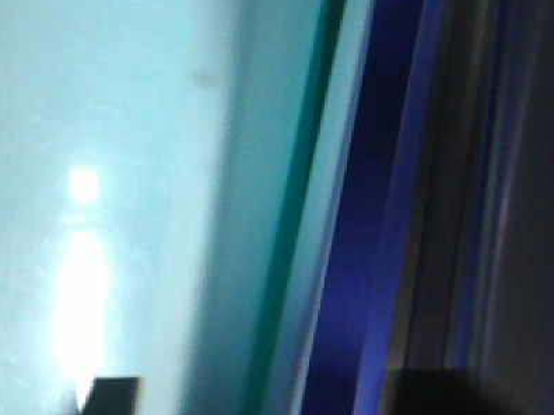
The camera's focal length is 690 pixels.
Of pixel column 286, row 88 and pixel column 183, row 64, the more distant from the viewpoint is pixel column 183, row 64.
The camera is separated from pixel column 186, row 25 by 19 cm.
Measured point to point, pixel column 186, row 25 and pixel column 270, row 187 are 10 cm apart.
The actual distance between pixel column 474, row 386 and pixel column 183, row 64 is close to 11 cm.
